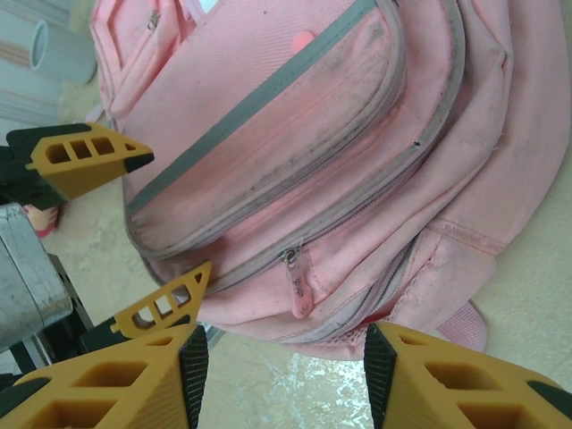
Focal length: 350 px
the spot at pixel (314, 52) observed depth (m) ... 0.178
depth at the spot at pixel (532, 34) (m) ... 0.167
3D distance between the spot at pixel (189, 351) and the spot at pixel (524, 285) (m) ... 0.184
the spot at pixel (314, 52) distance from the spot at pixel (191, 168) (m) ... 0.099
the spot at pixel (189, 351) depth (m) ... 0.080
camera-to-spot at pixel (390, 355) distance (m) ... 0.075
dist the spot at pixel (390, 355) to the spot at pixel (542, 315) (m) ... 0.155
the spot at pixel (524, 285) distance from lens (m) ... 0.186
